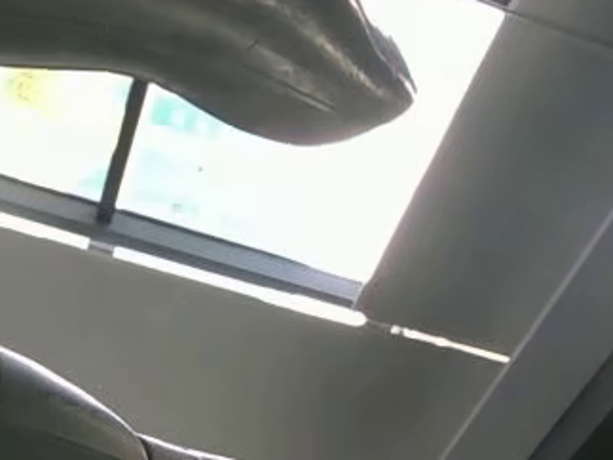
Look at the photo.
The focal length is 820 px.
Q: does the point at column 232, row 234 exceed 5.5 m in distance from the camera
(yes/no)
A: No
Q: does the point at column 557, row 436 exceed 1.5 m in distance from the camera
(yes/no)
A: Yes
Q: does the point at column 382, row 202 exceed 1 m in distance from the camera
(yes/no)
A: Yes
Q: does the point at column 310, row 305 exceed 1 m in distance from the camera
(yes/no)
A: Yes
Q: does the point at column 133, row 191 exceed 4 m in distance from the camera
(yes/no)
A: No
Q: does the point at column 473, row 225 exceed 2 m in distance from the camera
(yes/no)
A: Yes
